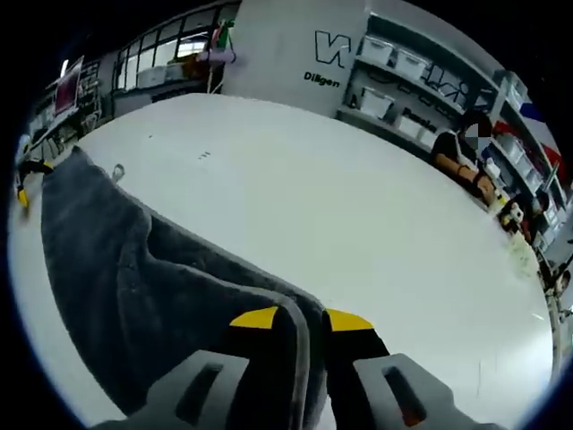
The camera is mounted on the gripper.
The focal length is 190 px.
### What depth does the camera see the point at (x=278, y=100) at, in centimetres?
~213.4 cm.

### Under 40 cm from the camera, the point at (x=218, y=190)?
Yes.

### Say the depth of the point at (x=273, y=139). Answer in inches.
~14.4 in.

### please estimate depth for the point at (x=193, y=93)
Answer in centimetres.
~73.4 cm.

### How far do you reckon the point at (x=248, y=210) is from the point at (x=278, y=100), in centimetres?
~253.3 cm.

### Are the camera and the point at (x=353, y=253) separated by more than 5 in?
Yes.

